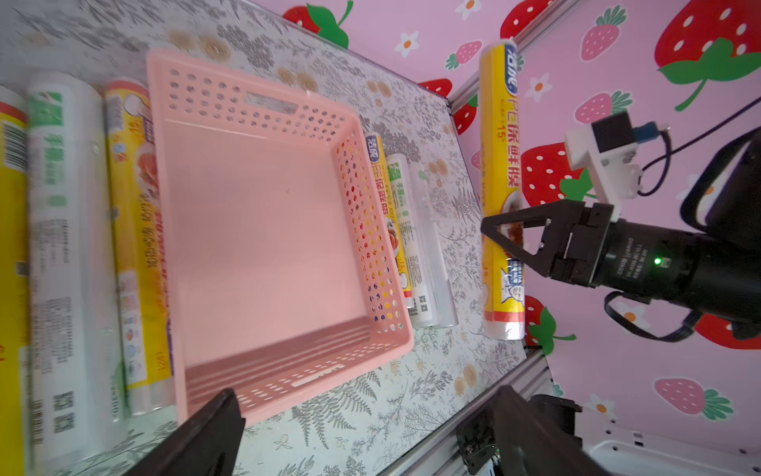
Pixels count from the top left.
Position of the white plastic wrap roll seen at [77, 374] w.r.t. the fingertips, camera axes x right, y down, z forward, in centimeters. (-22.0, 3.9, 10.2)
